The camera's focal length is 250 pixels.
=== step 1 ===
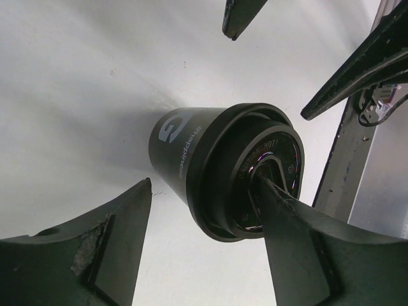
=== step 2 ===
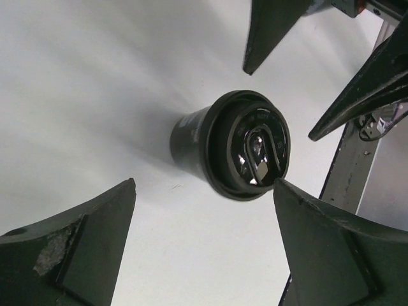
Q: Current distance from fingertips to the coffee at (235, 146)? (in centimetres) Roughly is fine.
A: 5 centimeters
